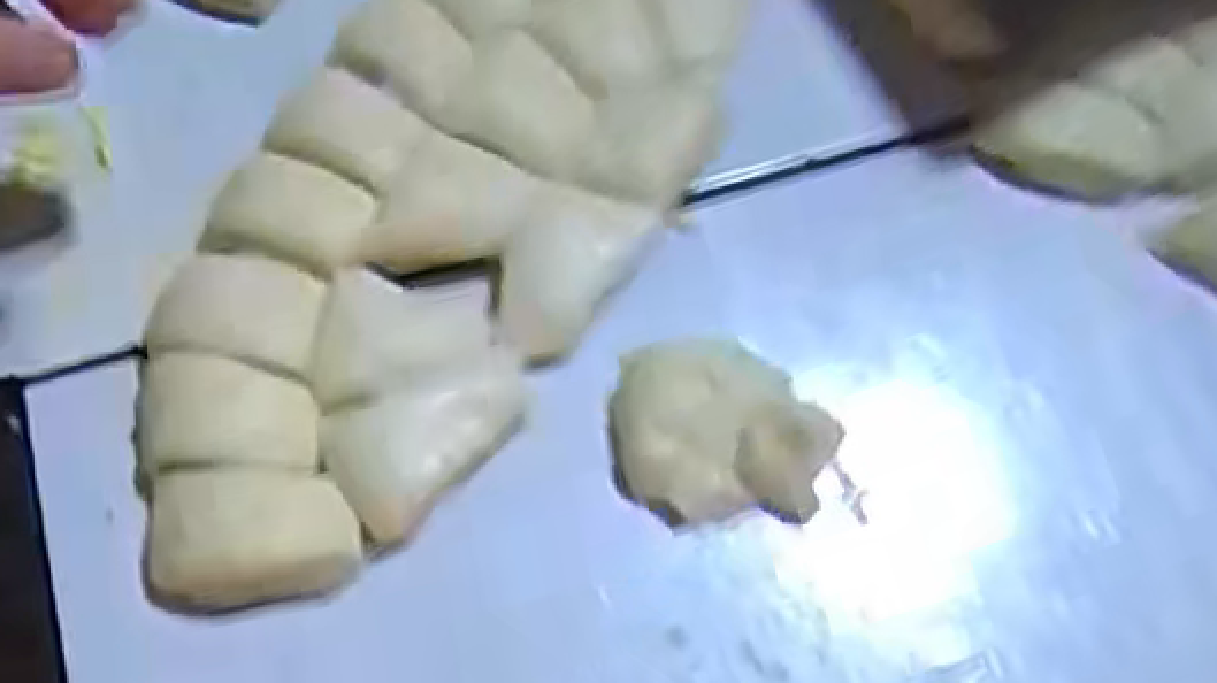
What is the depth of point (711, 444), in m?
0.37
